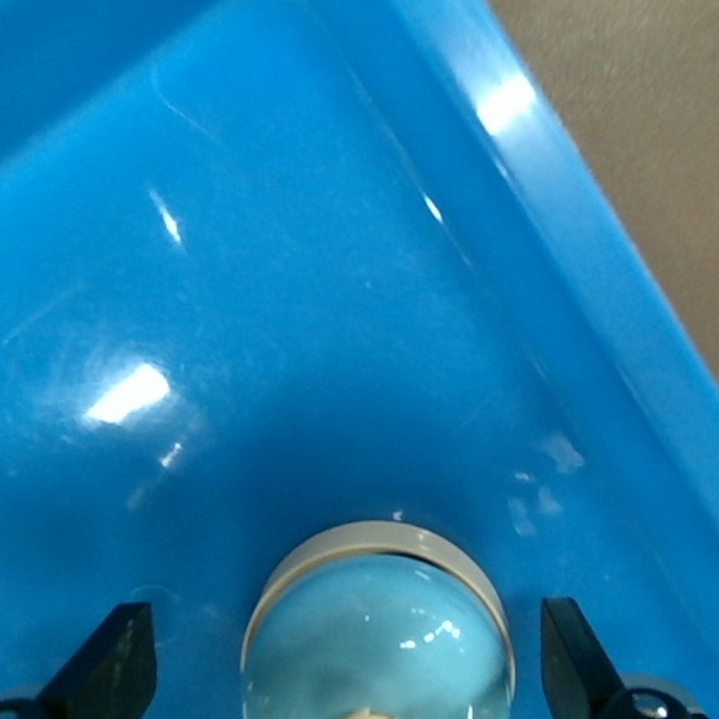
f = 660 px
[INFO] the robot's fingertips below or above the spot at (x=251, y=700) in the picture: above
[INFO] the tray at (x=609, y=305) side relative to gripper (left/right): right
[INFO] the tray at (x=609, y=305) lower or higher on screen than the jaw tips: higher
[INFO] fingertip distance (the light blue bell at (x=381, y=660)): 4.0 centimeters
